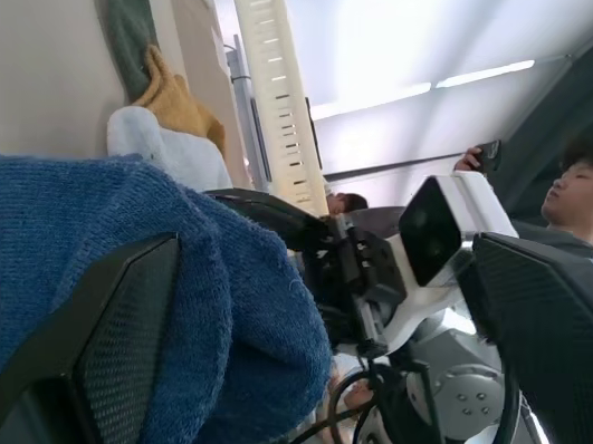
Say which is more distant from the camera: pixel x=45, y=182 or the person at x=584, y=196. person at x=584, y=196
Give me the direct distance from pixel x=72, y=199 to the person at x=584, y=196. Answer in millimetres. 1125
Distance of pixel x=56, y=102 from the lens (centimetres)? 16.2
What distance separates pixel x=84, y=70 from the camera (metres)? 0.192
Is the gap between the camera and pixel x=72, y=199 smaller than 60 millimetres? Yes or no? No
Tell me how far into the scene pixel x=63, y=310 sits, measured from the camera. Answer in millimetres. 66
